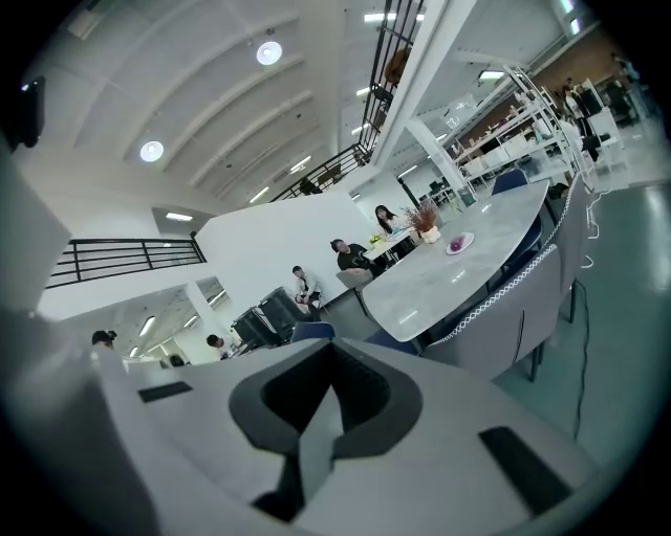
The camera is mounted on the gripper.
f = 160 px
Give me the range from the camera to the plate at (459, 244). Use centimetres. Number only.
58.2
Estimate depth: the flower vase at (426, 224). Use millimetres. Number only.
869
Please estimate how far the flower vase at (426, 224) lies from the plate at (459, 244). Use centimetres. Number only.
32.6
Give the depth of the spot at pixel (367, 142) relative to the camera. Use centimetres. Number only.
472.2
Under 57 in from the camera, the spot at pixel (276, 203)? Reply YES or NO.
NO
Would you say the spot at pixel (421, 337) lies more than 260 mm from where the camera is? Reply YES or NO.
YES
